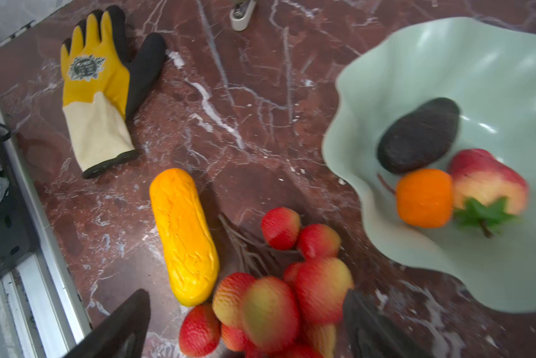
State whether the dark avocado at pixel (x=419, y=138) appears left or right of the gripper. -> Right.
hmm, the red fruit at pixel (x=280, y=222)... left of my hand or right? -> Right.
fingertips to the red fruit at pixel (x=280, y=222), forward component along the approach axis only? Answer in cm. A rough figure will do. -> ~9 cm.
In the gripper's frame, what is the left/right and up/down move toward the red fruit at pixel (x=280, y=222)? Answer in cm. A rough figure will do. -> Right 3 cm; down 3 cm.
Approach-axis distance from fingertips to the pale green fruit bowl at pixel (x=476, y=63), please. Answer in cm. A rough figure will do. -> ~17 cm.
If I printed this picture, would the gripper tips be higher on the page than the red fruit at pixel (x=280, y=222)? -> Nope.
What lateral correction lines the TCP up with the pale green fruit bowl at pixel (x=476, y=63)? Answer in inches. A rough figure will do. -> Right 9 in.
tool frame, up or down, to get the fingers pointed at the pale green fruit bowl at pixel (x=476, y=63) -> Up.
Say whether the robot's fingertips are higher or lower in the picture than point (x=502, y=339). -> Higher.
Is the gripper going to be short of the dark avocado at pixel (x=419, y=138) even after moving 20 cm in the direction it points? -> Nope.
